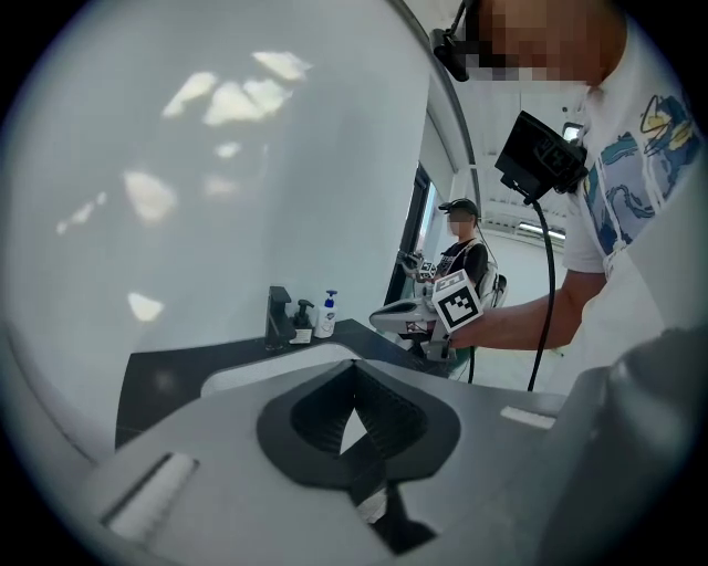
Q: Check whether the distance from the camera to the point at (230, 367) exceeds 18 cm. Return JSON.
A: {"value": true}
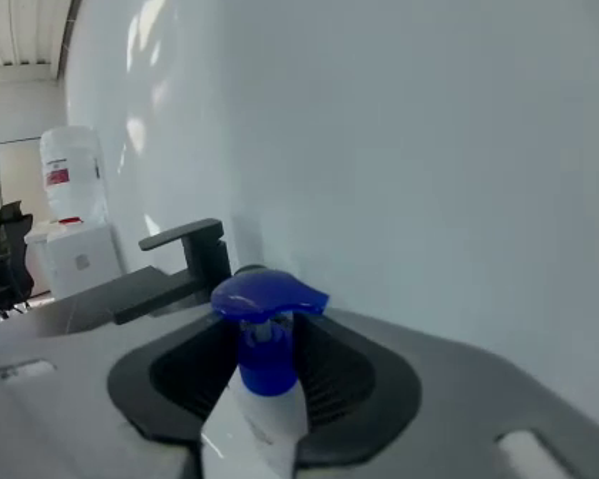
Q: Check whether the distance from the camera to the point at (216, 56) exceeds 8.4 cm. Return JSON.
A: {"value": true}
